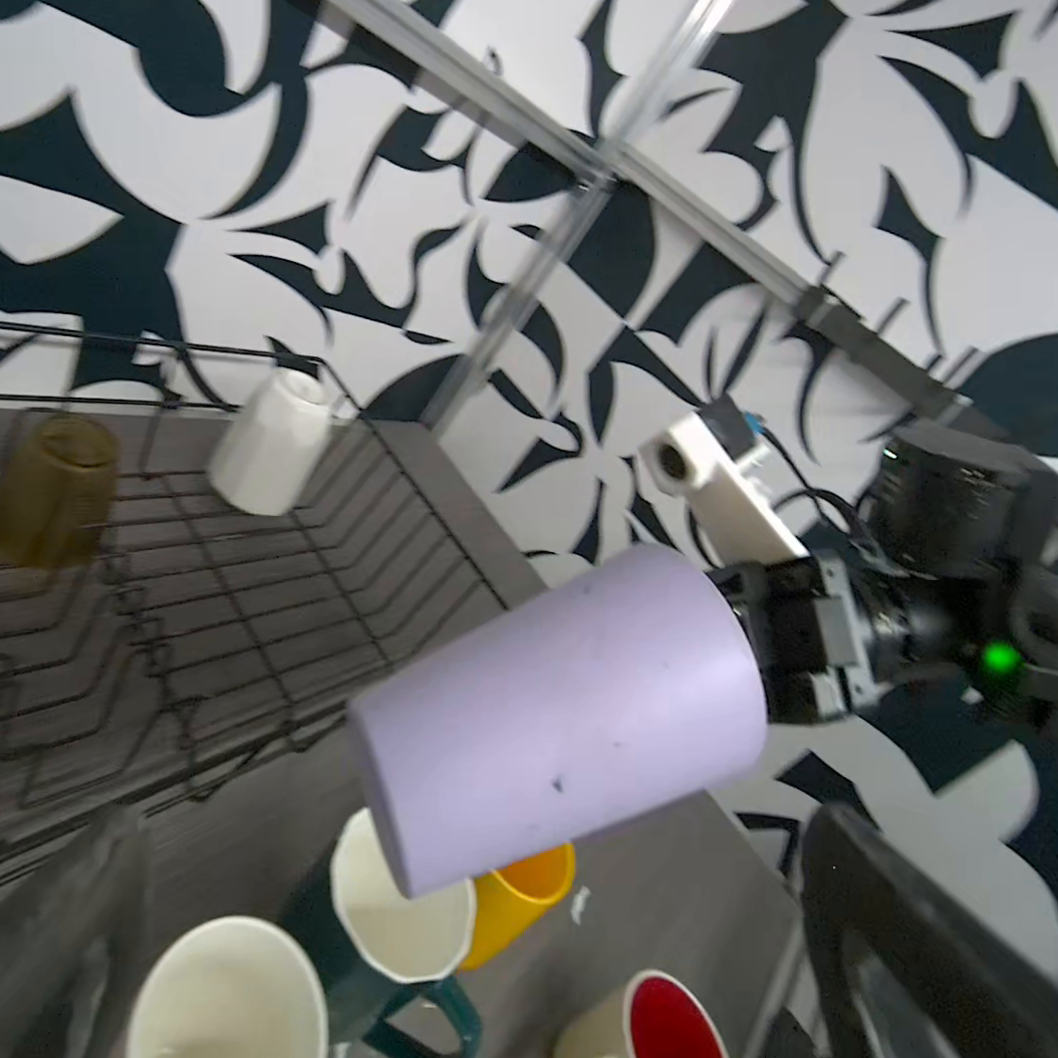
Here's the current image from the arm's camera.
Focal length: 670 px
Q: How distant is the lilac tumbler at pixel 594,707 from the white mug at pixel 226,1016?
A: 253 mm
